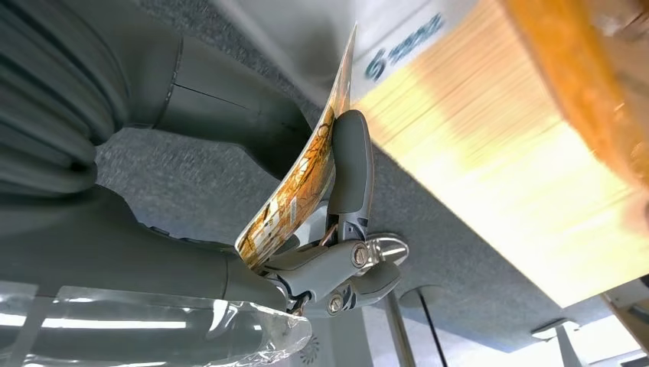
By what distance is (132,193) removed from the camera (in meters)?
1.221

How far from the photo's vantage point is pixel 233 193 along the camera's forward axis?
1.282 m

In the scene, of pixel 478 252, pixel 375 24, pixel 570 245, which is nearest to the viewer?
pixel 375 24

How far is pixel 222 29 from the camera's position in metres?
0.873

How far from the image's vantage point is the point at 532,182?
0.261 metres

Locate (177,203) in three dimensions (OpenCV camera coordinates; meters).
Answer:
(-0.574, 0.065, 1.287)

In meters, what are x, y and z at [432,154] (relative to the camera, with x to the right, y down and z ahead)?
(0.075, -0.022, 0.227)

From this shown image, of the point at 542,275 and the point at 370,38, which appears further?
the point at 542,275

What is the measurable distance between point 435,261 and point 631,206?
1.642m

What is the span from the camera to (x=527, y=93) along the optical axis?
20.2cm

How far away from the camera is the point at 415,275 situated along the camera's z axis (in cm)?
194.8

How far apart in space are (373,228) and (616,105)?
1457 millimetres

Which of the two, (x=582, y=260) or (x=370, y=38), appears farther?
(x=582, y=260)

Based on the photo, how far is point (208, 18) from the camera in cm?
84.9

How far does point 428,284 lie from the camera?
2.056 meters

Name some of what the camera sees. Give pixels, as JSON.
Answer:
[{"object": "card", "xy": [304, 177]}]

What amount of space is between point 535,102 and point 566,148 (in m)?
0.060

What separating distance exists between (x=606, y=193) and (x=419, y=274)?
1776mm
